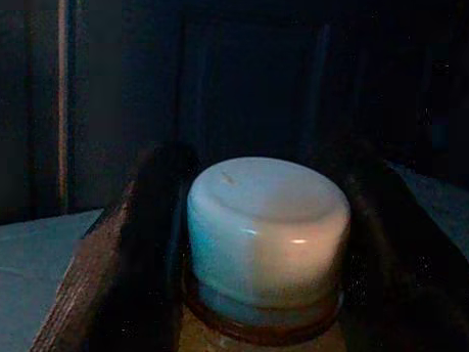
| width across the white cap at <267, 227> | 1.0 in. |
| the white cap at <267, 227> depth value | 2.5 in. |
